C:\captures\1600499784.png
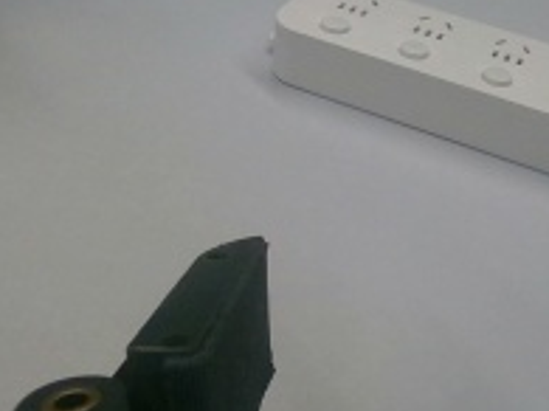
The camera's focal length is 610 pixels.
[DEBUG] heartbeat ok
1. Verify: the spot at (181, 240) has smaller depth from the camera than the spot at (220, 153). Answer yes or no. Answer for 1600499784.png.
Yes.
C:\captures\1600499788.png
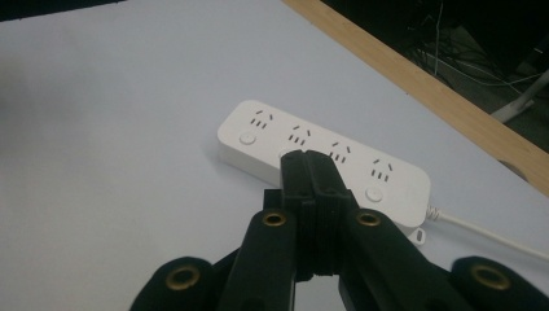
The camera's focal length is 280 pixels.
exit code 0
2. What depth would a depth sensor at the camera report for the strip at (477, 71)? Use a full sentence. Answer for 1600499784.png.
In camera coordinates, the strip at (477, 71) has a depth of 0.282 m.
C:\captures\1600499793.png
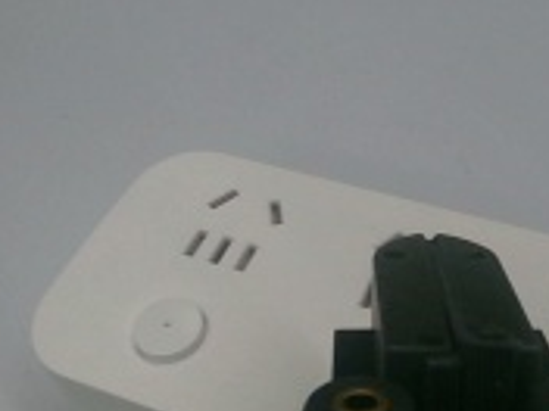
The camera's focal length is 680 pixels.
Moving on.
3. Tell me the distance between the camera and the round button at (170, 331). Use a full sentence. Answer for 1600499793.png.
The z-distance from the camera to the round button at (170, 331) is 0.139 m.
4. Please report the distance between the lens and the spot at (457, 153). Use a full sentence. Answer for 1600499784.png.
The photo places the spot at (457, 153) at a depth of 0.287 m.
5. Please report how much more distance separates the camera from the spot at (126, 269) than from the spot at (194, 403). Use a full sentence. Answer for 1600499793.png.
The depth of the spot at (126, 269) exceeds that of the spot at (194, 403) by 0.024 m.
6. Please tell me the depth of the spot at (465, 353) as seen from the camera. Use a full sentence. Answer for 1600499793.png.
The spot at (465, 353) appears at a camera distance of 0.070 m.
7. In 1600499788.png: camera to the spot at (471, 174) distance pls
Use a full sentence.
The range from the camera to the spot at (471, 174) is 0.310 m.
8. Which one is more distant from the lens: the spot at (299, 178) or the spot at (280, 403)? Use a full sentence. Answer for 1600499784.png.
Ranking the spot at (299, 178) and the spot at (280, 403) by depth, the farther comes out as the spot at (299, 178).
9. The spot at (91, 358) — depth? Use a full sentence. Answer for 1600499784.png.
Seen from the camera, the spot at (91, 358) lies at a depth of 0.199 m.
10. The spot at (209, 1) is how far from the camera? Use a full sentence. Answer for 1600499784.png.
Measured from the camera, the spot at (209, 1) is 0.388 m away.
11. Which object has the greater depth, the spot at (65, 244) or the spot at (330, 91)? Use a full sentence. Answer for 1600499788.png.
Between the spot at (65, 244) and the spot at (330, 91), the object deeper in the scene is the spot at (330, 91).
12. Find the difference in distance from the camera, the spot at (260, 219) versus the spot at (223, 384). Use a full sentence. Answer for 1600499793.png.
The spot at (260, 219) is farther from the camera than the spot at (223, 384) by 0.028 m.
